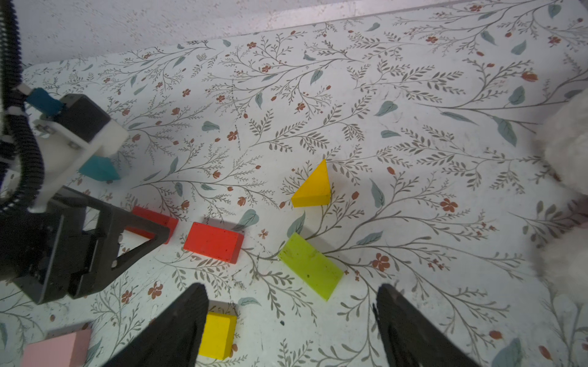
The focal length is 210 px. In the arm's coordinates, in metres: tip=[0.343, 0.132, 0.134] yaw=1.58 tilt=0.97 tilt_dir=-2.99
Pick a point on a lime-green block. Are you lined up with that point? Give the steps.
Lime-green block: at (310, 265)
Spot straight below the gripper: (318, 298)
Error right in the picture ≈ -0.005 m
Error up in the picture ≈ 0.026 m
Picture right, in the arm's axes = (cos(yaw), sin(yaw)) = (cos(1.58), sin(1.58)) = (-0.009, 1.000)
Picture up, in the arm's axes = (-sin(yaw), cos(yaw)) = (-1.000, -0.009)
Move = error right * picture right + error up * picture up = -0.005 * (-0.009, 1.000) + 0.026 * (-1.000, -0.009) = (-0.026, -0.005) m
Target = tip + move = (0.343, 0.132) + (-0.026, -0.005) = (0.317, 0.127) m
Length of the move = sqrt((-0.026)^2 + (-0.005)^2) = 0.026 m
Lined up (within 0.02 m)? 0.026 >= 0.02, so no
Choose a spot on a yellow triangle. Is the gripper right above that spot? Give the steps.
Yellow triangle: at (313, 187)
Spot straight below the gripper: (318, 298)
Error right in the picture ≈ 0.004 m
Error up in the picture ≈ 0.096 m
Picture right, in the arm's axes = (cos(yaw), sin(yaw)) = (cos(1.58), sin(1.58)) = (-0.009, 1.000)
Picture up, in the arm's axes = (-sin(yaw), cos(yaw)) = (-1.000, -0.009)
Move = error right * picture right + error up * picture up = 0.004 * (-0.009, 1.000) + 0.096 * (-1.000, -0.009) = (-0.096, 0.003) m
Target = tip + move = (0.343, 0.132) + (-0.096, 0.003) = (0.247, 0.135) m
Length of the move = sqrt((-0.096)^2 + 0.003^2) = 0.096 m
Lined up (within 0.02 m)? 0.096 >= 0.02, so no
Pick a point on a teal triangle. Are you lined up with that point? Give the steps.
Teal triangle: at (98, 168)
Spot straight below the gripper: (318, 298)
Error right in the picture ≈ -0.294 m
Error up in the picture ≈ 0.147 m
Picture right, in the arm's axes = (cos(yaw), sin(yaw)) = (cos(1.58), sin(1.58)) = (-0.009, 1.000)
Picture up, in the arm's axes = (-sin(yaw), cos(yaw)) = (-1.000, -0.009)
Move = error right * picture right + error up * picture up = -0.294 * (-0.009, 1.000) + 0.147 * (-1.000, -0.009) = (-0.144, -0.295) m
Target = tip + move = (0.343, 0.132) + (-0.144, -0.295) = (0.199, -0.163) m
Length of the move = sqrt((-0.144)^2 + (-0.295)^2) = 0.328 m
Lined up (within 0.02 m)? 0.328 >= 0.02, so no
